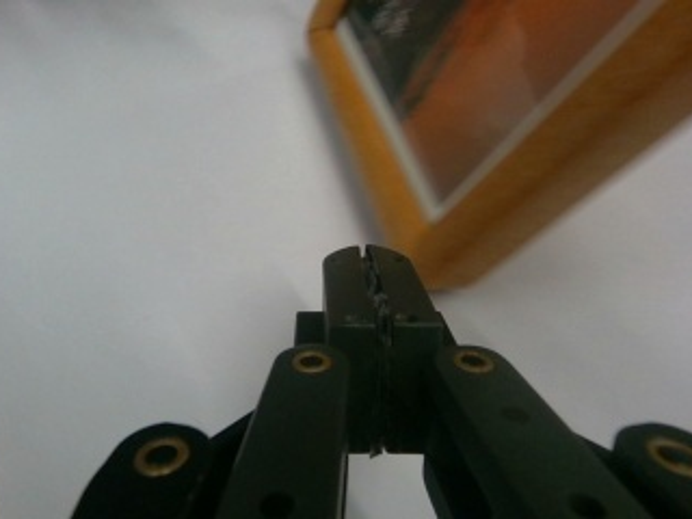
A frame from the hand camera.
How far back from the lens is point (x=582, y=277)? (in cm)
14.7
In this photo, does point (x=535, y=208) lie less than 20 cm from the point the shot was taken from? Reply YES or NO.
YES.
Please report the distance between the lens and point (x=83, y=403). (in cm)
12.0
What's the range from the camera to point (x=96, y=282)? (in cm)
13.8
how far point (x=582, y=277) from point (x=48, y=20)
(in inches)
9.2
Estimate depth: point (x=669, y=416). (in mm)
126
